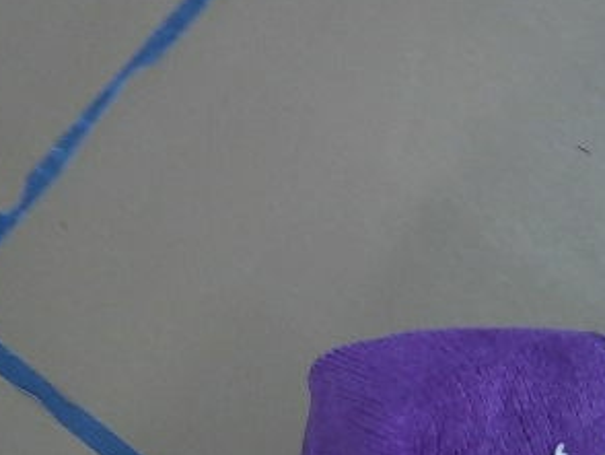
Need to know if the surface at (x=445, y=340) is further from the camera than the surface at (x=87, y=128). (Y/N)
Answer: N
What is the depth value of the surface at (x=229, y=89) in inches? Leave out the unit.
Answer: 15.9
Does the gap between the lens and the surface at (x=426, y=5) exceed 23 inches? (Y/N)
Answer: N
How far is the surface at (x=31, y=81) from me, looking through this camera in inches? Leave out the unit.
Answer: 16.1
Estimate depth: the surface at (x=85, y=15). Use inches. Leave out the unit.
Answer: 16.4
Distance of the surface at (x=161, y=439) from the lens in inches? Leave out the unit.
Answer: 14.3
